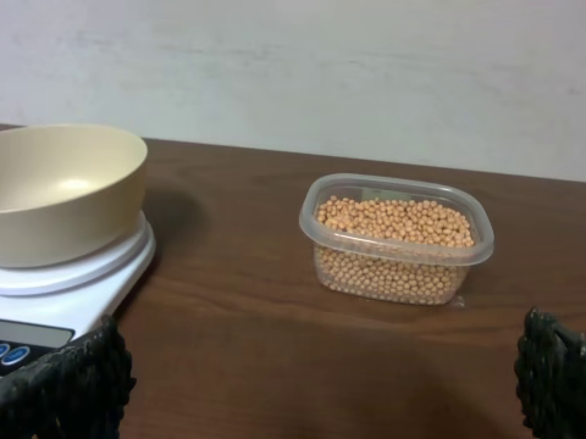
Operator: Looking at the image, is the small white scale at (9, 312) situated on the gripper's left or right?
Robot: Left.
Operator: Left or right: which way must the jaws travel to line up with the bowl at (36, 187)?
Robot: Looks like left.
Operator: If the gripper moves 10 centimetres in the direction it points, is it still short of the small white scale at (9, 312), or not?
Robot: yes
Operator: What is the depth gap between the gripper fingertips and the bowl at (36, 187), along the approach direction only in cm?
Robot: It's 28.5 centimetres.
